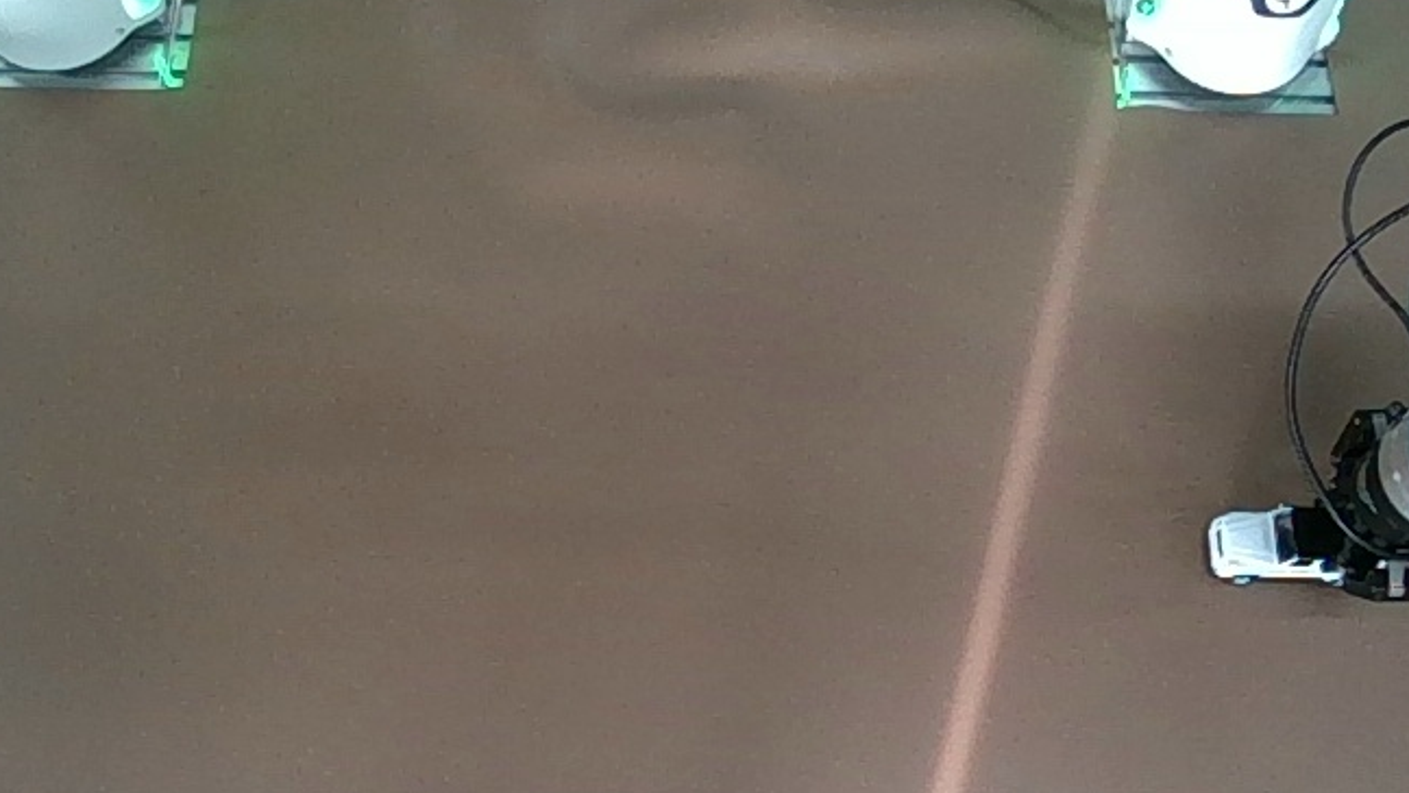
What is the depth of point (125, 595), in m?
1.10
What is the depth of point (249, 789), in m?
1.05
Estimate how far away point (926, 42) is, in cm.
124.8
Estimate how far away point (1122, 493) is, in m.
1.12
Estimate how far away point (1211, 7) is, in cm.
118.9
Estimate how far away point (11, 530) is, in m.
1.12
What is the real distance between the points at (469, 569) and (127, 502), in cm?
27.8
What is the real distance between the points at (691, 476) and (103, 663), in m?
0.48
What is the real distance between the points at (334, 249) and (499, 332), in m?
0.16
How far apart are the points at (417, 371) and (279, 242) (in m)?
0.17
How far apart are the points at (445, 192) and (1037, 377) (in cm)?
52.1
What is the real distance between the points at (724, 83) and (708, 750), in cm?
58.7
